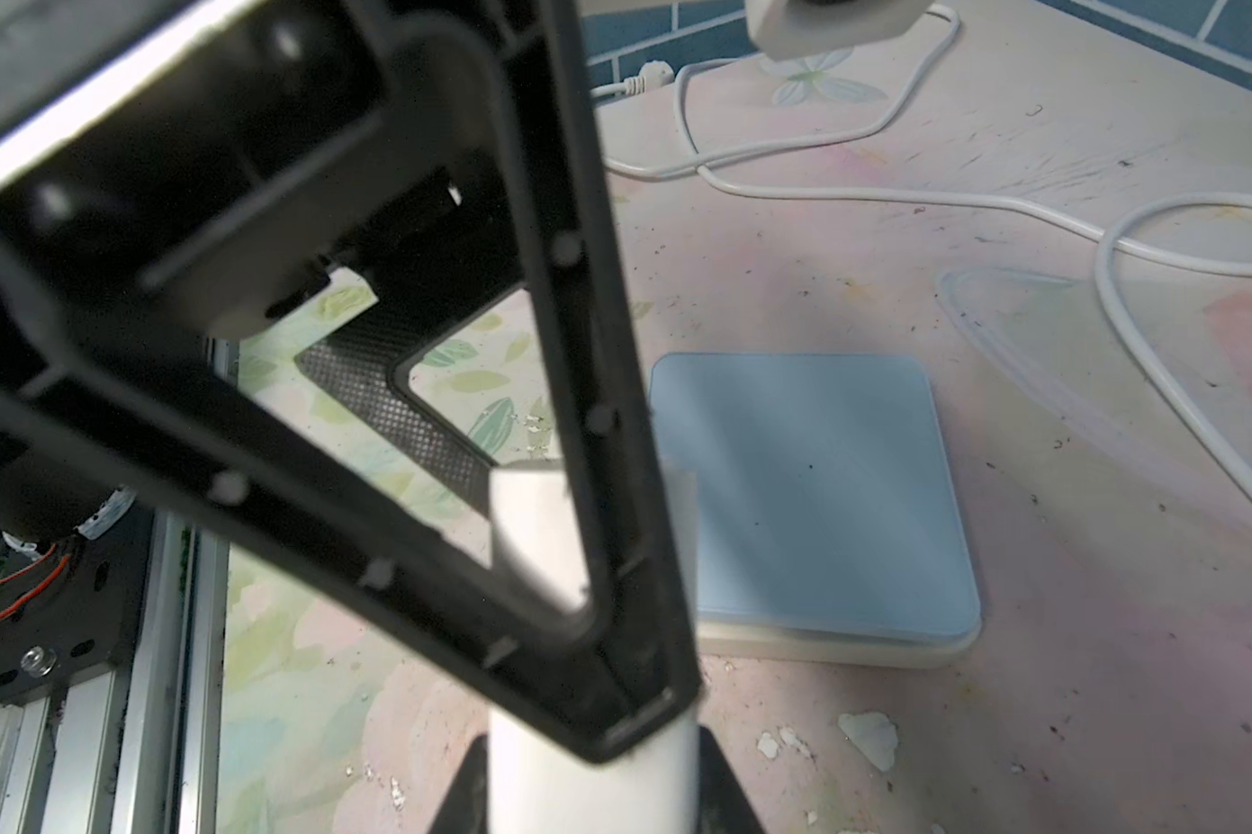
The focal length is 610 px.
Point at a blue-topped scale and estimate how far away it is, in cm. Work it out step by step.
Pixel: (815, 494)
Edge pixels: (784, 353), (849, 663)
Span in pixels = sqrt((849 - 784)^2 + (663 - 353)^2) = 317 px
Actual span ≈ 12.8 cm
Distance = focal length * actual span / span in pixels = 610 * 12.8 / 317 = 24.6 cm
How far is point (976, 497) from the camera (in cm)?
27.4
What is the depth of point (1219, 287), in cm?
32.3
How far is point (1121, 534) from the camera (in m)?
0.255
